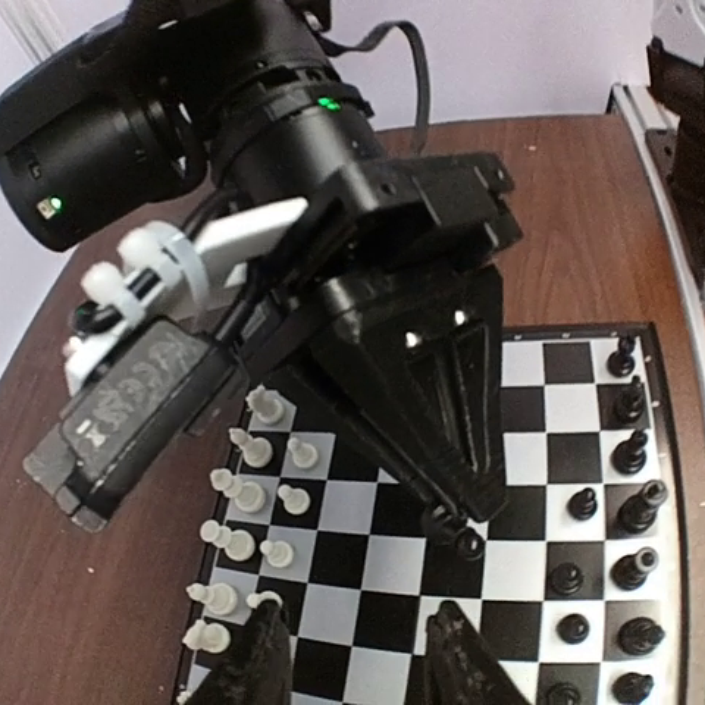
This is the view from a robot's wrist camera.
[request] Exercise: find the lateral displacement from the fingertips to the board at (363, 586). (in centimeters)
[reply] 0.3 cm to the right
[request] Tell me the along-axis distance from the gripper's tips to the black pawn at (582, 505). (in centimeters)
[reply] roughly 11.8 cm
[request] How far sideways must you move the gripper to be aligned with the black pawn at (582, 505) in centimeters?
[reply] 11.5 cm to the right
[request] What distance is the board from the camera at in centimeters?
[reply] roughly 24.9 cm
